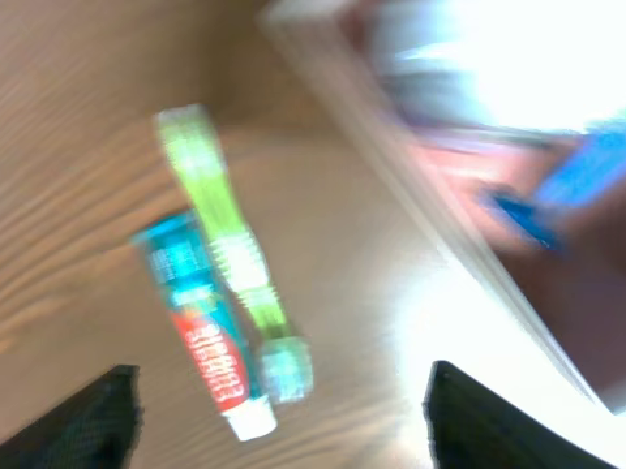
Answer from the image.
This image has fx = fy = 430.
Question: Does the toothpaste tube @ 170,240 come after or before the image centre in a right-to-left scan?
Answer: after

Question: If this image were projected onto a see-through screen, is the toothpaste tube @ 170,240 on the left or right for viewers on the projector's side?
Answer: left

